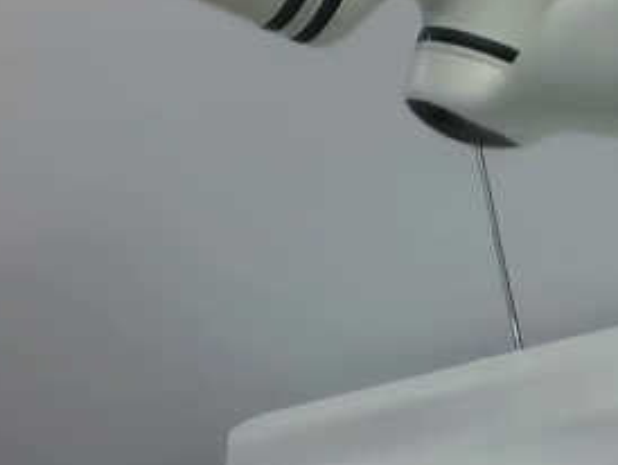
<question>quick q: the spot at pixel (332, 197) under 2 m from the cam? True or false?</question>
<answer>True</answer>
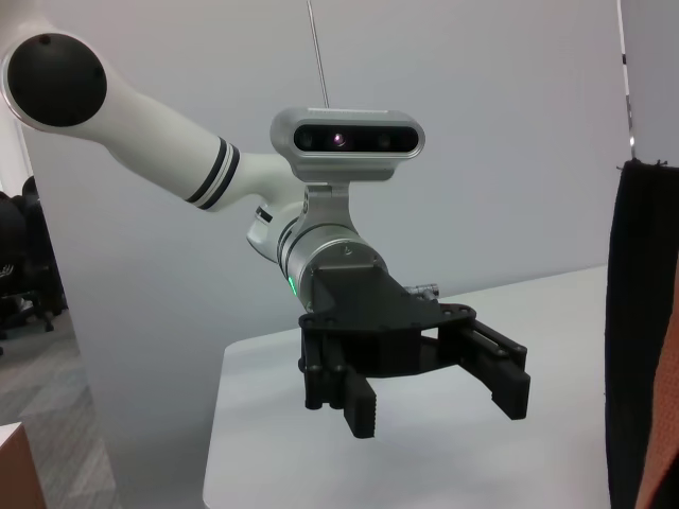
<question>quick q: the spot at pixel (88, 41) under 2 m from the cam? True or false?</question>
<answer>True</answer>
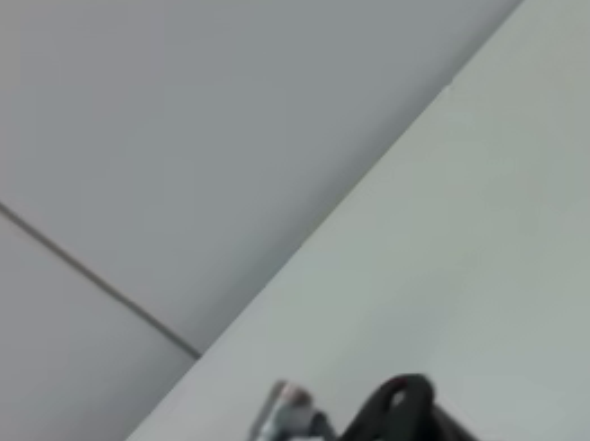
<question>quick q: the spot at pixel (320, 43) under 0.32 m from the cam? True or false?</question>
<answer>False</answer>
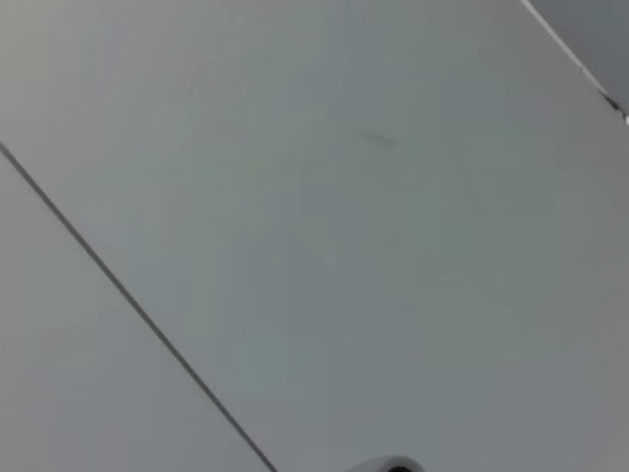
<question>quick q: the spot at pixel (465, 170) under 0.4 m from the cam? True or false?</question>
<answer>False</answer>
